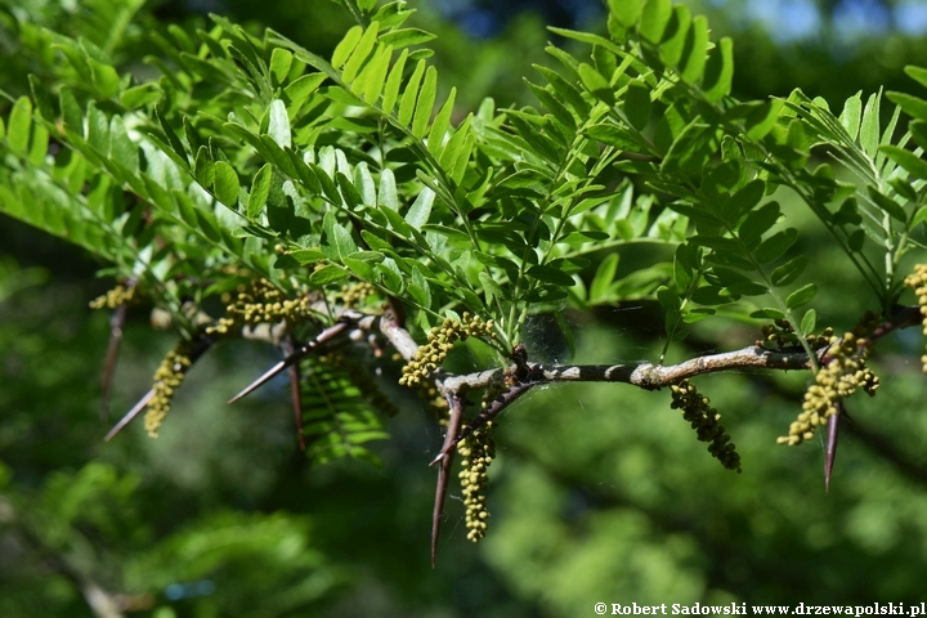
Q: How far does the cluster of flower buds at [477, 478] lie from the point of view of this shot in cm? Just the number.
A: 47.2
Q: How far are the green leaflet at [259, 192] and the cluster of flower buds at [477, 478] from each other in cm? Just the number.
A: 13.1
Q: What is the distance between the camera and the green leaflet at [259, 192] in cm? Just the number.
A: 48.1
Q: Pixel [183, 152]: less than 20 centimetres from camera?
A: no
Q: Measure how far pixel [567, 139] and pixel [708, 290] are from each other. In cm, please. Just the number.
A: 7.9
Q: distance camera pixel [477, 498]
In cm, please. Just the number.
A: 47.2
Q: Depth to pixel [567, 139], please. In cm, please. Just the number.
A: 46.1
